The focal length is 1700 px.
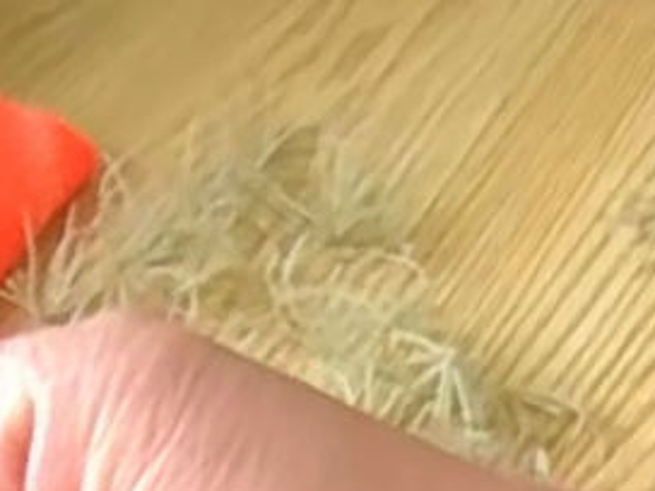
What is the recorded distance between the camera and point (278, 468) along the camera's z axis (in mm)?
207

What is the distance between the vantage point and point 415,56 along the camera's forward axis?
52.6 centimetres

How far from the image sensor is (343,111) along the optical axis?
51.0 centimetres

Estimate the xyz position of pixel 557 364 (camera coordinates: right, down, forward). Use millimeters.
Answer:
(59, 31, 437)

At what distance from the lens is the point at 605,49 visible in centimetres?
52.3

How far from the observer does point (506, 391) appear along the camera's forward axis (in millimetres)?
425

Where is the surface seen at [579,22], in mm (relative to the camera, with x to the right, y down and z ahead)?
(79, -70, 531)

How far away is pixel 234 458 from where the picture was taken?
20.7cm

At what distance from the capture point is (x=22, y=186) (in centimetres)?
47.1

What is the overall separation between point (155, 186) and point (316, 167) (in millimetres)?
48

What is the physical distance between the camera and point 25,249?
458 millimetres

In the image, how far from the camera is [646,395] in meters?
0.43

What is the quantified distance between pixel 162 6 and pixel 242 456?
370 millimetres

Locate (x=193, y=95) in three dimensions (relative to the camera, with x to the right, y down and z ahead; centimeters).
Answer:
(-4.0, -4.5, 51.5)
